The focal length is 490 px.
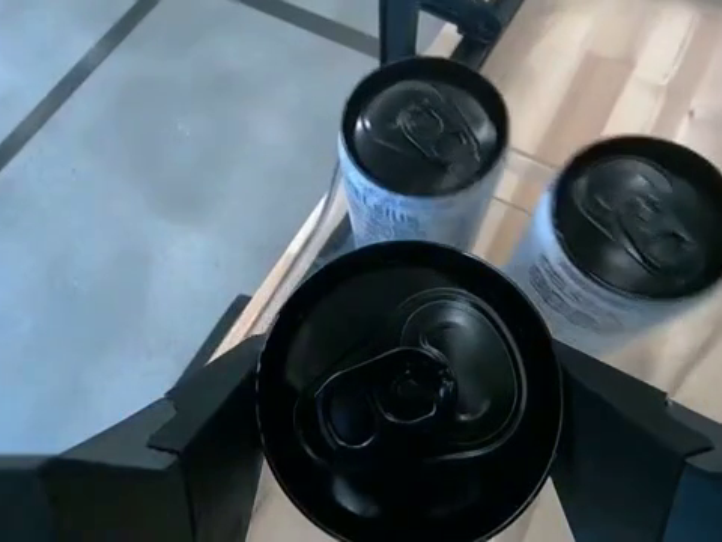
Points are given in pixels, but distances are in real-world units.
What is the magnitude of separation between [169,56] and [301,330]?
1778 mm

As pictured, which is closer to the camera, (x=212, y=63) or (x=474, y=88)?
(x=474, y=88)

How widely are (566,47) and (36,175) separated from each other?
1.595 m

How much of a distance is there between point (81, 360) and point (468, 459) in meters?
1.388

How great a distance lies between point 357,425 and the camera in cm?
8.6

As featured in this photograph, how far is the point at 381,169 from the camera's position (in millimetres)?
155

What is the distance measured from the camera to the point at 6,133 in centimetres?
154.4

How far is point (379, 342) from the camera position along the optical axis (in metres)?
0.091

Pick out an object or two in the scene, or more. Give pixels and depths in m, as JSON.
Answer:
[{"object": "held can", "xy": [408, 395], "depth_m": 0.086}]

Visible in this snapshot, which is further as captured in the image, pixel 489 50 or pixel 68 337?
pixel 68 337

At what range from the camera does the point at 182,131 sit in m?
1.484

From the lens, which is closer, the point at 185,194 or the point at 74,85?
the point at 185,194

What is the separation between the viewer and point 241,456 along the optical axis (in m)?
0.080

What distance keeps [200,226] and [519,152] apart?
1.164 m

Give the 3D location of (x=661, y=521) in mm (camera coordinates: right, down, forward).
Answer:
(40, 33, 64)

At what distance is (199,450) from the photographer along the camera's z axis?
6.4cm

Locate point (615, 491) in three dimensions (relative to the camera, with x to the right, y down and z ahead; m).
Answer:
(0.039, 0.033, 0.073)

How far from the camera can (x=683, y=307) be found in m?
0.139
